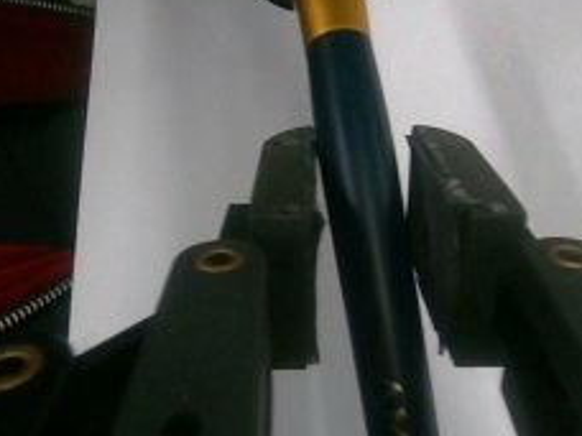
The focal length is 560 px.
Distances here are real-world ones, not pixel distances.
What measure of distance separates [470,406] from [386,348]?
0.213 ft

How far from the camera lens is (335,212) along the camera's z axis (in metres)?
0.092

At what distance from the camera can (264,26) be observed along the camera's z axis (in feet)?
0.723

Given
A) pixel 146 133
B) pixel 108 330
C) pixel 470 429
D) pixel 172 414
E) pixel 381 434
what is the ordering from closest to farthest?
1. pixel 172 414
2. pixel 381 434
3. pixel 470 429
4. pixel 108 330
5. pixel 146 133

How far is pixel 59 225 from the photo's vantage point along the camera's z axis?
25.8 centimetres

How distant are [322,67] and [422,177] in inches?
1.01

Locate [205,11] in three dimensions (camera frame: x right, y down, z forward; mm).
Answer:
(-36, -88, 235)

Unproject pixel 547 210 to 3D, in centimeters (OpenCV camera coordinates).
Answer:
(7.3, -0.2, 15.4)

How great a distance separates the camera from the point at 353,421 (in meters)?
0.147

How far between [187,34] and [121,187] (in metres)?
0.073

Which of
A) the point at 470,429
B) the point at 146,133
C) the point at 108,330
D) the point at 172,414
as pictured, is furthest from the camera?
the point at 146,133

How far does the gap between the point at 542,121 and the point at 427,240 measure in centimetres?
10.3

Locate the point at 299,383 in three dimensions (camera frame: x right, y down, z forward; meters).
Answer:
(0.003, 0.046, 0.156)

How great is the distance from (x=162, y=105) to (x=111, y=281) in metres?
0.072

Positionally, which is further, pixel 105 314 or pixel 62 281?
pixel 62 281

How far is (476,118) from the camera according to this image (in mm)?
173

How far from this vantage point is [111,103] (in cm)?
22.9

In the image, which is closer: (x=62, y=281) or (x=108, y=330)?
(x=108, y=330)

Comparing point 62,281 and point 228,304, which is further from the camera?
point 62,281

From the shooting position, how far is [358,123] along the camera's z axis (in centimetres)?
9.5

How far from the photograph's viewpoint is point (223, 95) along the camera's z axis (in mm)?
212

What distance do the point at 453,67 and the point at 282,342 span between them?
13.9cm

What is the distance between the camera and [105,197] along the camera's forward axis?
0.681ft
